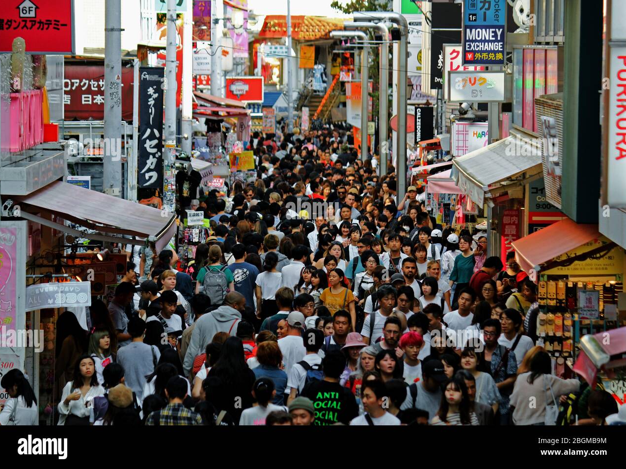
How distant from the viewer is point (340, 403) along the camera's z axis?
836cm

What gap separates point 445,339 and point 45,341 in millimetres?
4386

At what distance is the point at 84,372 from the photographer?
8983 mm

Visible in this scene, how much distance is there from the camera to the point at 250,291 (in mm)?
13343

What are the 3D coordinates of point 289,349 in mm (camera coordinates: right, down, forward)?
(-228, 1112, 10117)

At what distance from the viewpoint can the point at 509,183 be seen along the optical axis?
49.1 feet

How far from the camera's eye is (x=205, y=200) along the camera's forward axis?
23576 millimetres

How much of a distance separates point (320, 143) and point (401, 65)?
33887mm

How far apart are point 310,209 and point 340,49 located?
59.2 meters

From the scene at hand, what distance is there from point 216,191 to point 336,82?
5342cm

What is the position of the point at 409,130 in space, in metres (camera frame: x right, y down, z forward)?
(3.65, -3.93, 39.50)

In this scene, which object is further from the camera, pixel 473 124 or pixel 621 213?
pixel 473 124

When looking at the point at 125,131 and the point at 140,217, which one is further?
the point at 125,131

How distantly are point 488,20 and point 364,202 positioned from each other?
6.70 meters

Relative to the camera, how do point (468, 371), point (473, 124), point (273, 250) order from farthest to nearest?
1. point (473, 124)
2. point (273, 250)
3. point (468, 371)

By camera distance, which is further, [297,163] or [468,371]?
[297,163]

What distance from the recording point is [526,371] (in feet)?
29.6

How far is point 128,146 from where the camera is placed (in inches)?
723

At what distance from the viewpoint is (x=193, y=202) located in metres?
23.2

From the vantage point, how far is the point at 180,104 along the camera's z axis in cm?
2583

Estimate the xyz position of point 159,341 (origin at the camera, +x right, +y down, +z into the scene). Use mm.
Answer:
(-1519, 1059, 10382)

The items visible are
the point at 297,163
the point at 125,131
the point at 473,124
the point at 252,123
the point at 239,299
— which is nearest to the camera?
the point at 239,299
